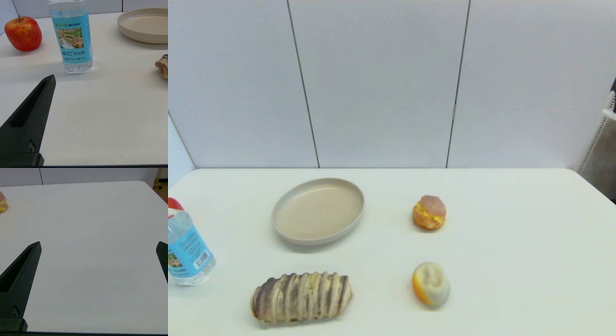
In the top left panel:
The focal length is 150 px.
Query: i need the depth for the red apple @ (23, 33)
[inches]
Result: ~13.4 in
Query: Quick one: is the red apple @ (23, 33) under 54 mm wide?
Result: No
